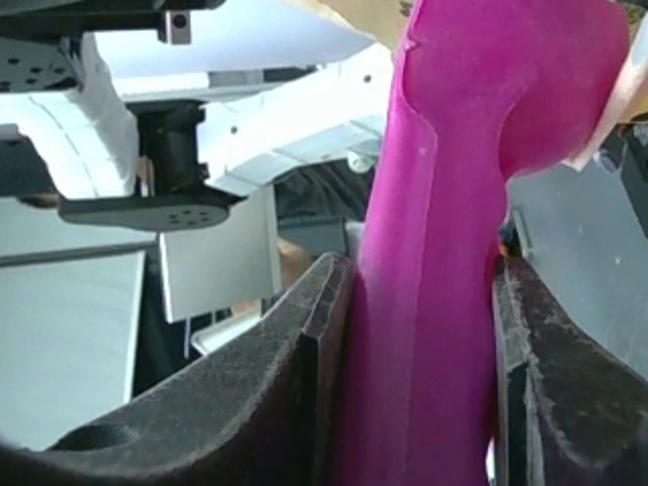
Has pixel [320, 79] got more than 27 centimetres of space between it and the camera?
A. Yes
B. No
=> A.
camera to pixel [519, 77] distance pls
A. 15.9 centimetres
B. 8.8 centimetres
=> A.
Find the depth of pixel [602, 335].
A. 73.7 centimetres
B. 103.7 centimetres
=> A.
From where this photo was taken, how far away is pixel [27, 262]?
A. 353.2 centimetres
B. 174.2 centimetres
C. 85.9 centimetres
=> A.
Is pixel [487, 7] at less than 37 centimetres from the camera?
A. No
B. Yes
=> B.
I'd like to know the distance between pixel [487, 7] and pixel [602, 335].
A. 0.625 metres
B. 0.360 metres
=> A.
